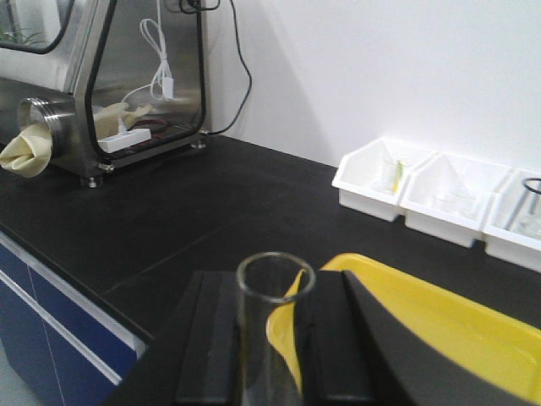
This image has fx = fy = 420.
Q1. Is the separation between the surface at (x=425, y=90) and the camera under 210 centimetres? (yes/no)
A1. Yes

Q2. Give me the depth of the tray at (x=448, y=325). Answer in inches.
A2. Roughly 24 inches.

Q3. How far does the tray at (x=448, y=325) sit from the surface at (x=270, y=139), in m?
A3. Close to 0.84 metres.

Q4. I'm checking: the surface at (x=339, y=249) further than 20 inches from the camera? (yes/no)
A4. Yes

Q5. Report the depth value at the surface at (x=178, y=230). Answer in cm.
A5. About 86 centimetres from the camera.

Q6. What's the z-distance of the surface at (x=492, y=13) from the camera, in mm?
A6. 849 millimetres.

